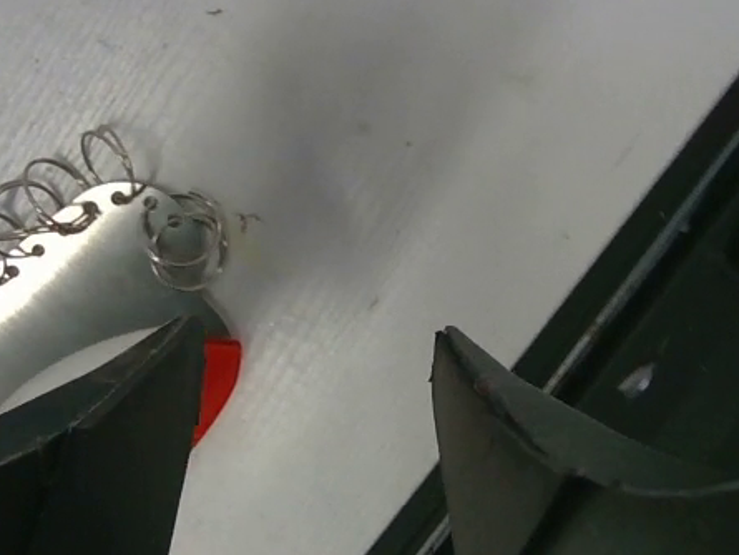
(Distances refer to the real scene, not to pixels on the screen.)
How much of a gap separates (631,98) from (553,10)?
0.129 feet

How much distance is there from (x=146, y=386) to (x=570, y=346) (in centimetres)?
17.2

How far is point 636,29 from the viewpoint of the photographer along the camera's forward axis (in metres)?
0.206

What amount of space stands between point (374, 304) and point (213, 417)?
2.54 inches

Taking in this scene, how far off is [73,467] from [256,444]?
0.151 meters

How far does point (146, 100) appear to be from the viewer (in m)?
0.184

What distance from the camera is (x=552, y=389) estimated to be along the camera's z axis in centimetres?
24.3

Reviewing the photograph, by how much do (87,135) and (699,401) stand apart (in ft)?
0.770

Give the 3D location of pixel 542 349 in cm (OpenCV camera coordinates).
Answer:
(6.1, 2.6, 23.6)

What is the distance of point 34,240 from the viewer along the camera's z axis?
0.621 ft

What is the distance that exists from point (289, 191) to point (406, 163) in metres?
0.037

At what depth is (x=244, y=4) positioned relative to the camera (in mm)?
182

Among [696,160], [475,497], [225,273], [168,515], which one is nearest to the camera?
[475,497]

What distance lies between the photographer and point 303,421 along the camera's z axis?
224 mm

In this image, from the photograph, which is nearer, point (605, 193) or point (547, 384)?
point (605, 193)

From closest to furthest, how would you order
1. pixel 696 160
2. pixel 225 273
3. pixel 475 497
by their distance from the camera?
pixel 475 497
pixel 225 273
pixel 696 160

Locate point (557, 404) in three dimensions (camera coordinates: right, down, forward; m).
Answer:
(0.028, 0.019, 0.099)

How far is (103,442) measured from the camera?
3.38 inches

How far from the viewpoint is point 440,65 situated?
198mm

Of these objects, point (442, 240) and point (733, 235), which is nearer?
point (442, 240)

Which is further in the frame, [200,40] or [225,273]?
[225,273]

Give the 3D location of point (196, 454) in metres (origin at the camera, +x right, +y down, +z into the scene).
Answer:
(-0.059, 0.060, 0.220)

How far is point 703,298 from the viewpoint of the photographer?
0.792 feet
